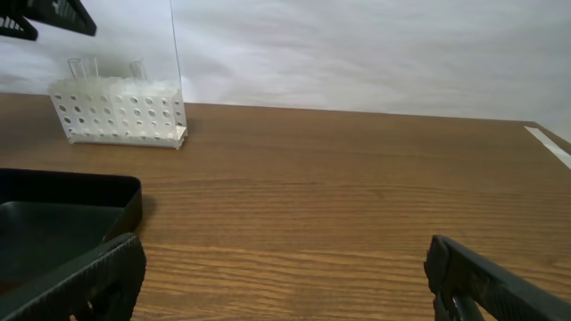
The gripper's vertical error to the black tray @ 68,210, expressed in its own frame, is 13 cm down.
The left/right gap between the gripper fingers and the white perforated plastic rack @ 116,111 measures 26 cm left.
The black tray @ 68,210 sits 35 cm from the gripper's fingertips.
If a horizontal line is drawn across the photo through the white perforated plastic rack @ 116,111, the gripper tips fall below it.
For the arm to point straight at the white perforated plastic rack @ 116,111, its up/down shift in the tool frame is 6 cm down.
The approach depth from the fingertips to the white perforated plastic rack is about 34 cm.
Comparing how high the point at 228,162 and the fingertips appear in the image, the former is higher.
